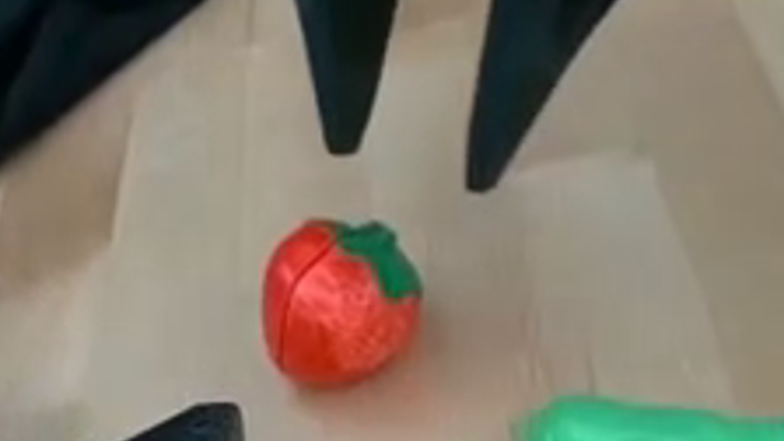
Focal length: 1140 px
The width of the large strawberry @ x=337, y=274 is 1.7 in.
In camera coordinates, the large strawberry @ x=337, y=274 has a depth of 12.1 in.
